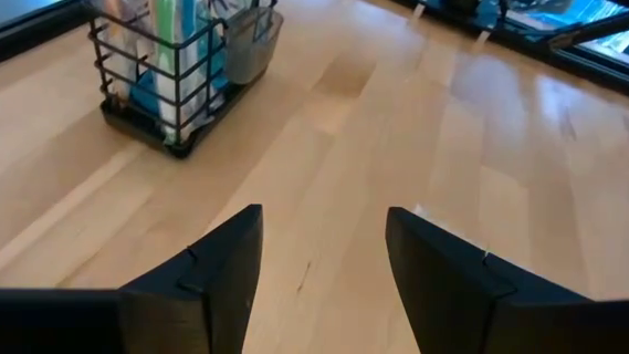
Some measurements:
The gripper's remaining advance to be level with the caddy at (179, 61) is 13 cm.
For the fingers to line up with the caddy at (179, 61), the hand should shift 8 cm to the left.
